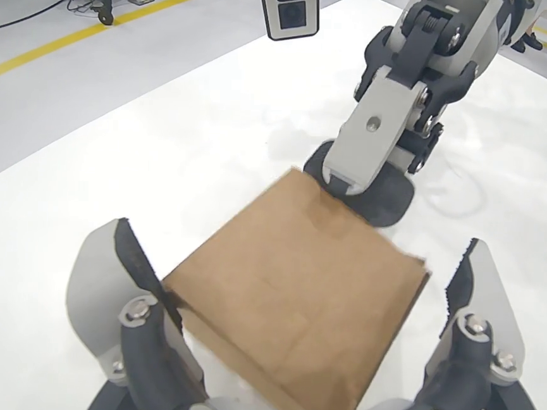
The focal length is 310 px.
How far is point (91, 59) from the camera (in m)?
1.37
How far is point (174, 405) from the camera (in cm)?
6.2
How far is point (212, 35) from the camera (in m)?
1.62
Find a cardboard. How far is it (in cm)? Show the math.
Pixel: (298, 294)
Edges: (224, 225), (380, 362)
Size in pixels = sqrt((380 - 224)^2 + (362 - 225)^2) = 208 px
Real size: about 8.0 cm
Depth = focal length * real size / size in pixels = 310 * 8.0 / 208 = 11.9 cm
